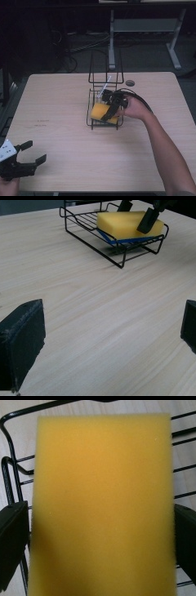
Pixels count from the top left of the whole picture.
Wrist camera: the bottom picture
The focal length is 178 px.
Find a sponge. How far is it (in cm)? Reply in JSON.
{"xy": [102, 502], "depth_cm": 7.5}
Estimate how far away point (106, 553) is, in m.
0.072
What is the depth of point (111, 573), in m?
0.070
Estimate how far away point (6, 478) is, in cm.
11.7
